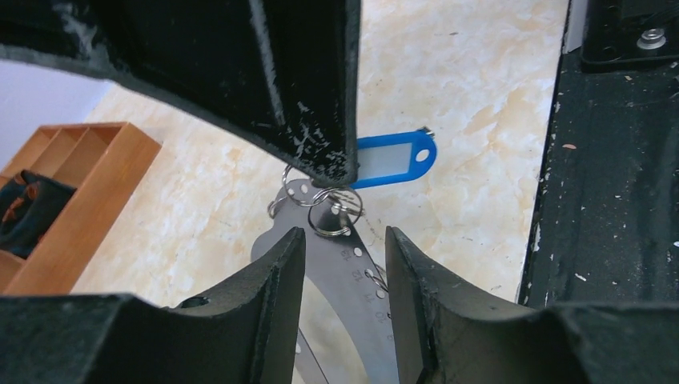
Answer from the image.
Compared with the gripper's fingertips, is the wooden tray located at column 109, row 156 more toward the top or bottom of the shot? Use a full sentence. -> The wooden tray located at column 109, row 156 is closer to the top edge than the gripper's fingertips.
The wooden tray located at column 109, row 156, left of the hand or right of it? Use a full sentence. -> With the gripper as reference, the wooden tray sits to the left.
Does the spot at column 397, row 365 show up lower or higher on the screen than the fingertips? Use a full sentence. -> In the image, the spot at column 397, row 365 appears lower than the fingertips.
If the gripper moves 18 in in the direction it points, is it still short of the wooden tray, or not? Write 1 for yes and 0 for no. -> 0
